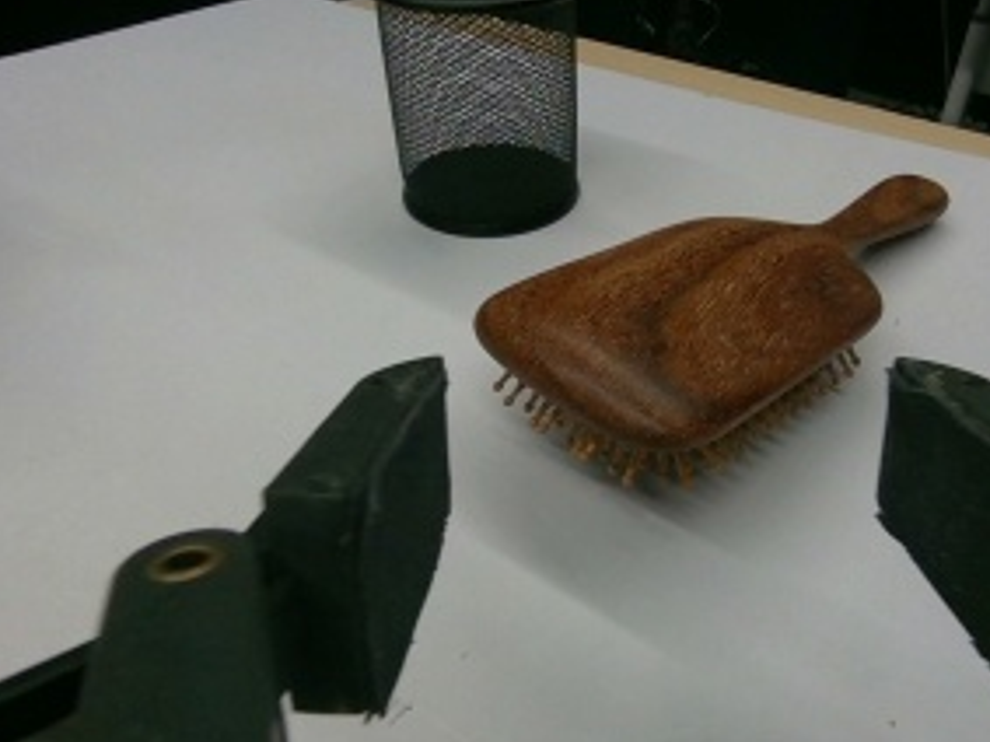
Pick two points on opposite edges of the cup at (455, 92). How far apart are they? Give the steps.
True span ~ 7.6 cm
Edges: (390, 92), (575, 92)
Span in pixels = 575 - 390 = 185 px
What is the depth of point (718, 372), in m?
0.202
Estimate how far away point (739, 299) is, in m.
0.222
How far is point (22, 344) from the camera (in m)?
0.272
